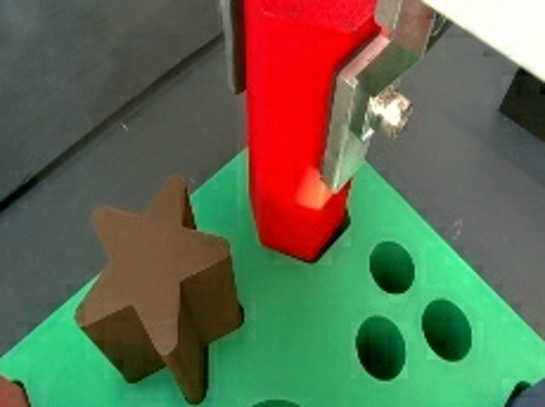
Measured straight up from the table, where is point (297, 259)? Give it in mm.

Around 50 millimeters.

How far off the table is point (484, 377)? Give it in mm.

Around 50 millimeters.

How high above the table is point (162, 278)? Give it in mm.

Around 100 millimeters.

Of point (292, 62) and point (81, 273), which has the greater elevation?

Point (292, 62).

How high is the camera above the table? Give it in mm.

Around 215 millimeters.

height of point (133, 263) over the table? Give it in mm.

Around 100 millimeters.

